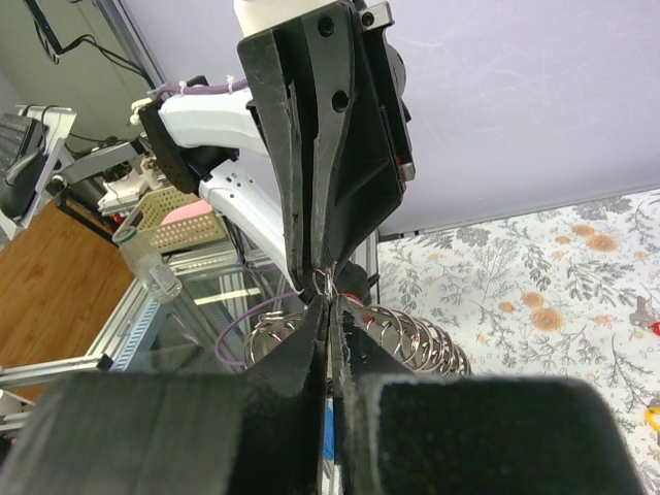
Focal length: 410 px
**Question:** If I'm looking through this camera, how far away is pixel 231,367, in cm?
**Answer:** 65.0 cm or so.

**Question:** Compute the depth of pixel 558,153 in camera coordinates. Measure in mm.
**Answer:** Pixel 558,153 sits about 727 mm away.

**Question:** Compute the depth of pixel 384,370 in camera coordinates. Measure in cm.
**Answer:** Its depth is about 8.0 cm.

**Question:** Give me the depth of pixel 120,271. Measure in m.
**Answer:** Depth: 2.317 m.

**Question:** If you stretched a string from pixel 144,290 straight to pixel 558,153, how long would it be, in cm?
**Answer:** Close to 89.8 cm.

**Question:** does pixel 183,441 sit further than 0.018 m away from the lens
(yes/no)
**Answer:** yes

